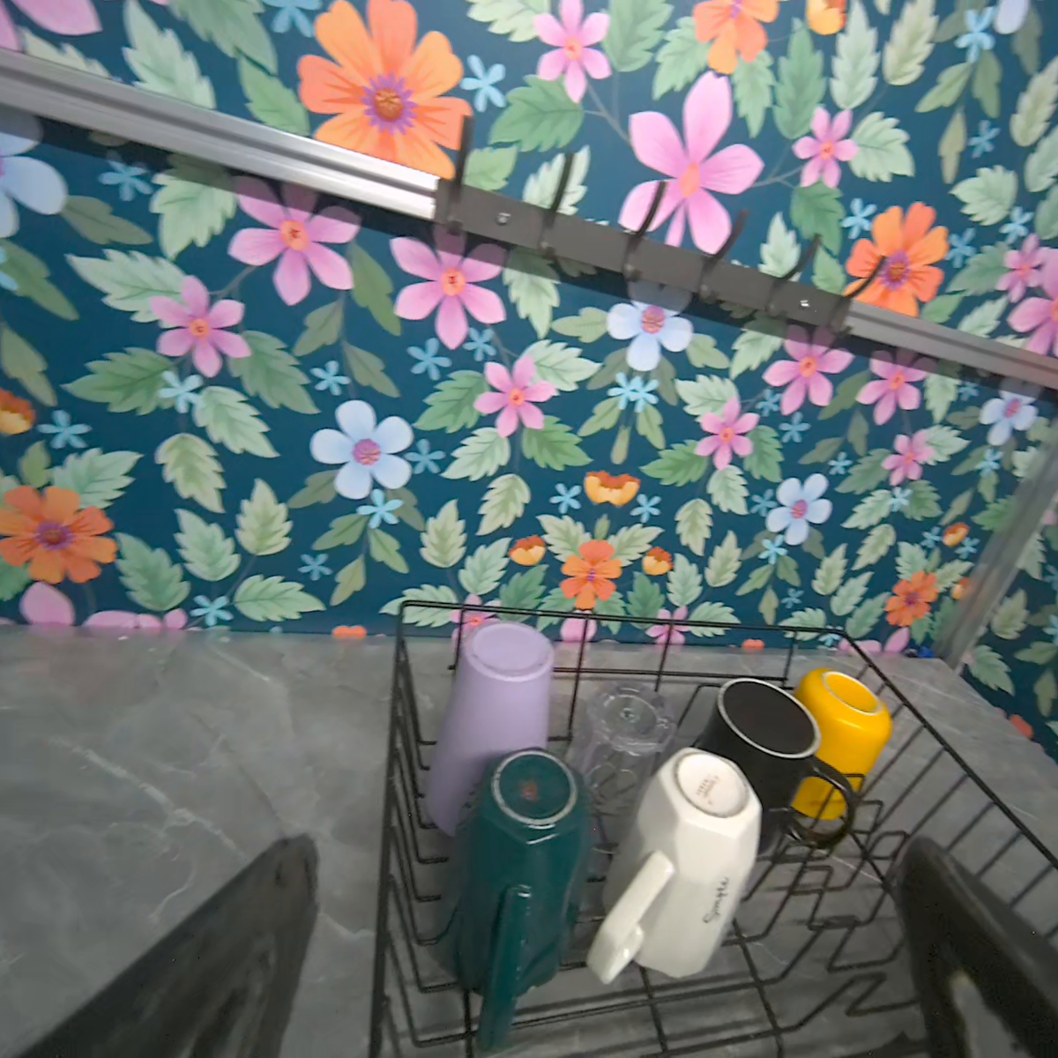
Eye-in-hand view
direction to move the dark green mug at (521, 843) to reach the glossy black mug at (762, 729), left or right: right
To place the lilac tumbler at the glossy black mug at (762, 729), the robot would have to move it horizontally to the right in the image.
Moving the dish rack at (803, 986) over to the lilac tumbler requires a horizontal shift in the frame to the left.
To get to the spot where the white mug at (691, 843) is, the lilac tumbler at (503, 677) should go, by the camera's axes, 11.3 centimetres right, 8.0 centimetres down and 3.8 centimetres back.
